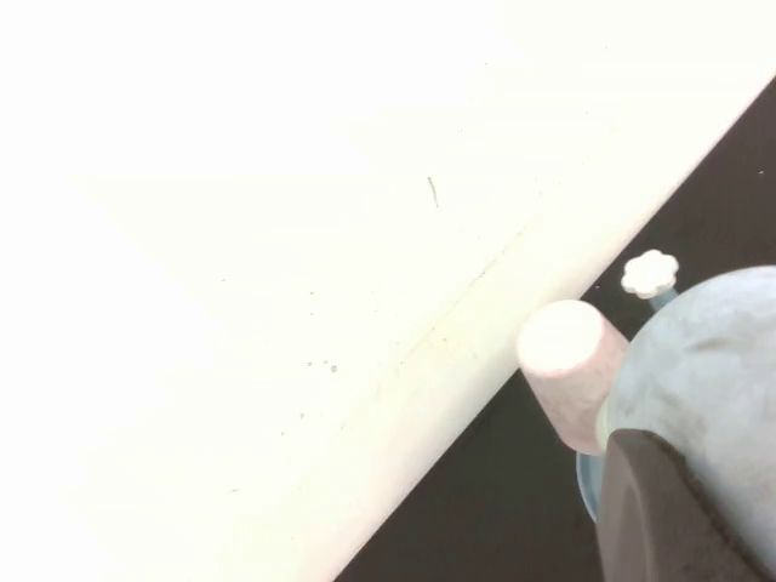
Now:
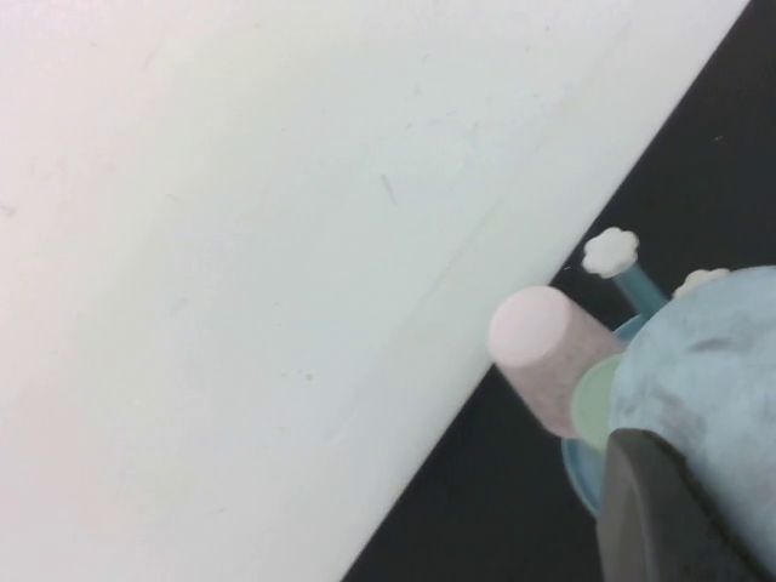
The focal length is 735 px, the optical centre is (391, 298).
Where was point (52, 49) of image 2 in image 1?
[127, 19]
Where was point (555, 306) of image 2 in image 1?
[588, 320]
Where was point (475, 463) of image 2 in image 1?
[488, 469]
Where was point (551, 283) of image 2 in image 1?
[582, 298]
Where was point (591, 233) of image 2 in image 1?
[625, 253]
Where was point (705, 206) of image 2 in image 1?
[743, 239]
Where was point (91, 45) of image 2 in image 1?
[164, 19]
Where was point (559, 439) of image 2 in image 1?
[575, 452]
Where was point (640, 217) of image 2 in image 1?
[677, 243]
